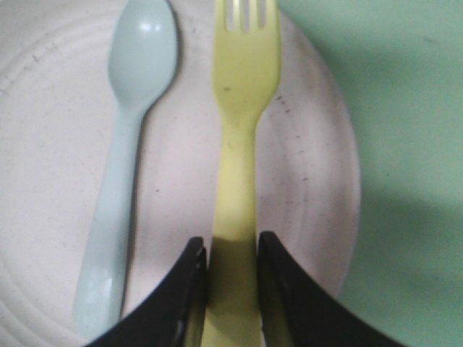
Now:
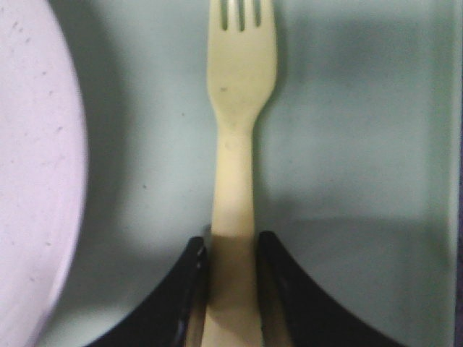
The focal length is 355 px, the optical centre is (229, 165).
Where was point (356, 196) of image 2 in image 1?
out of view
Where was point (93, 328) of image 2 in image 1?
hidden
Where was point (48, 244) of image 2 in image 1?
hidden
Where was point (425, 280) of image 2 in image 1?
out of view
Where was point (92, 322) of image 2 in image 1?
hidden
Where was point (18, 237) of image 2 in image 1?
hidden
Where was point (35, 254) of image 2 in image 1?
hidden
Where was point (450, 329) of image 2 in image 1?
out of view
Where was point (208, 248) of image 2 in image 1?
on the gripper
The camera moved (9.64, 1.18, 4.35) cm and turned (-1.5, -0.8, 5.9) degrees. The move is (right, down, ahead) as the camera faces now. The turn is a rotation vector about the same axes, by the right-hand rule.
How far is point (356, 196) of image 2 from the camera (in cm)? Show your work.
In image 1: out of view, so can't triangulate
Depth by eye ≈ 12.6 cm
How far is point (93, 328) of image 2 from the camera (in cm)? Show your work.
In image 1: hidden, so can't triangulate
Depth by eye ≈ 12.8 cm
